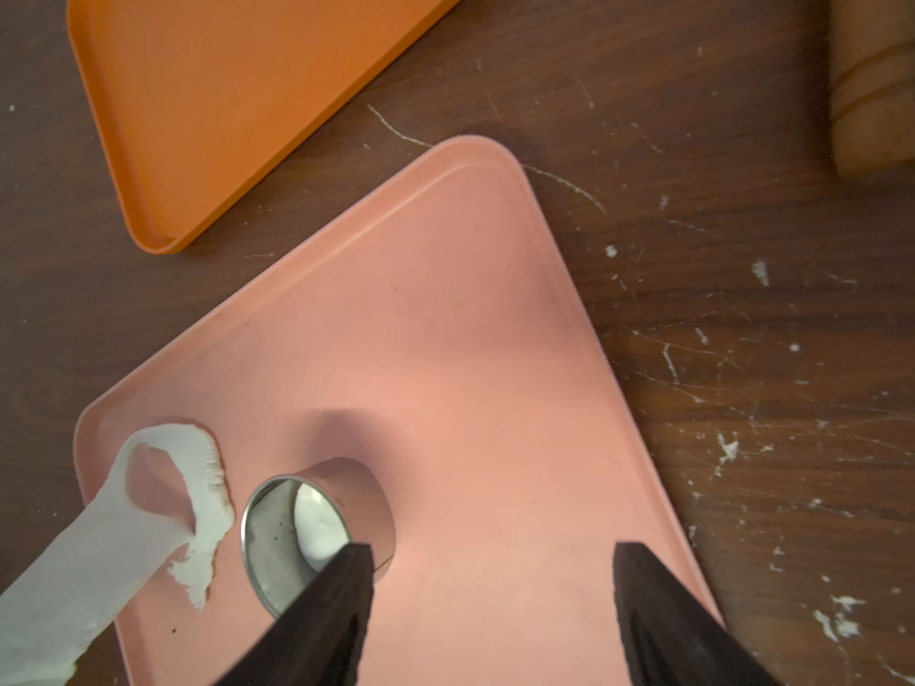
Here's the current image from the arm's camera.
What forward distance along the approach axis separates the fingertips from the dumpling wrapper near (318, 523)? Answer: Depth-wise, along the approach, the dumpling wrapper near (318, 523) lies in front of the fingers by 8.6 cm.
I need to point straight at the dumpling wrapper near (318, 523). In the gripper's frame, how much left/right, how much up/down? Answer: The sideways and vertical offset from the gripper's axis to the dumpling wrapper near (318, 523) is 8.3 cm left and 9.1 cm down.
